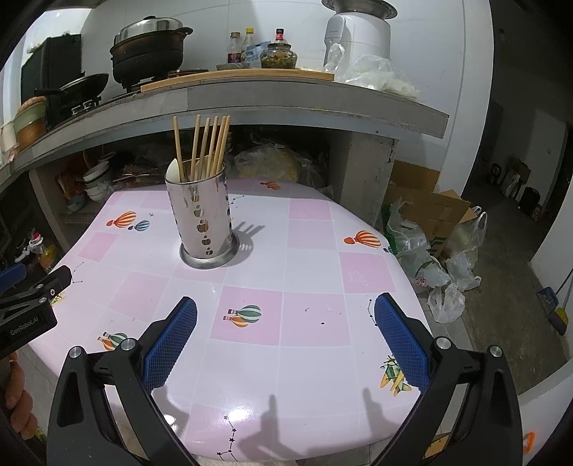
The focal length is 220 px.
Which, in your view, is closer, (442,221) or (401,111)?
(401,111)

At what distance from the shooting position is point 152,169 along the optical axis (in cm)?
72.6

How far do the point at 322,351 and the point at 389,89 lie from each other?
637 mm

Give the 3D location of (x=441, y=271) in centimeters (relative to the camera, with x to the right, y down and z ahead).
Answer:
(73.4, 15.9, 82.4)

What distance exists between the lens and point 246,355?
0.851ft

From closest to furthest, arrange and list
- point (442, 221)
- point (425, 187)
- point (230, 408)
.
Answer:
point (230, 408) < point (442, 221) < point (425, 187)

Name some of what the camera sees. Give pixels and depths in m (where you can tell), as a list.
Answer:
- holder (204, 222): 0.326 m
- pot (147, 48)

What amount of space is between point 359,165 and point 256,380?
52.3cm

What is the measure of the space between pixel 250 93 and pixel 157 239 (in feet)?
1.192

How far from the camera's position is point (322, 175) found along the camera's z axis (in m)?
0.749

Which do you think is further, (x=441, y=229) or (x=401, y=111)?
(x=441, y=229)

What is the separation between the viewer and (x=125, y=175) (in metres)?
0.678

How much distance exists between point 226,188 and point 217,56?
83.5 centimetres

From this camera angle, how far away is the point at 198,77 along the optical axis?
35.5 centimetres

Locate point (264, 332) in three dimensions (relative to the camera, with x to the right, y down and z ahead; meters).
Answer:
(-0.028, 0.134, 0.289)

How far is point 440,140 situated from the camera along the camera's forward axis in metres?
0.902

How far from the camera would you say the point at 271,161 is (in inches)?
24.31

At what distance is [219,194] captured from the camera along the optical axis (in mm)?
324
